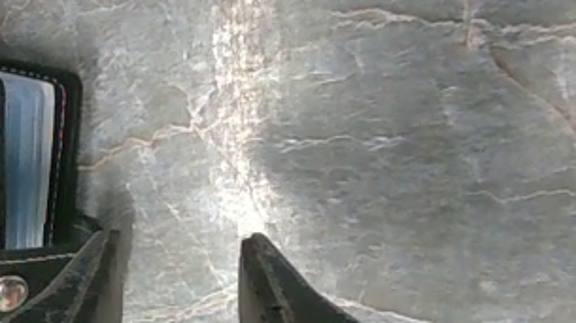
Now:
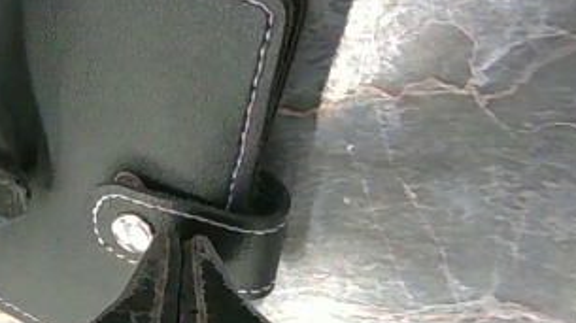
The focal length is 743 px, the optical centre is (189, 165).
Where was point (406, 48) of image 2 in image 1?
[148, 106]
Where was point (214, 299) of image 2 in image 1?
on the gripper
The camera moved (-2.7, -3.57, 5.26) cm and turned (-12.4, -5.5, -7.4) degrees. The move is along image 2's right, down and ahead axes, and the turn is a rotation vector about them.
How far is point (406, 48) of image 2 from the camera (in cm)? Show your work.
In image 1: (148, 106)
Lens distortion: small
Corrected for the turn = (148, 106) rotated by (12.4, 5.5, 7.4) degrees = (238, -61)
Parallax in x = 238 - 406 = -168 px
Pixels from centre = 238 - 189 = 49 px
Depth = (focal length · move right - pixels from centre · move ahead) / parallax = (743 · (-2.7) - 49 · 5.26) / (-168) = (-2006.1 - 257.74) / (-168) = -2263.84 / (-168) = 13.5 cm
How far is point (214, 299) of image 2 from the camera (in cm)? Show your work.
In image 1: it moves with the camera, so can't triangulate
Depth by eye ≈ 10.7 cm
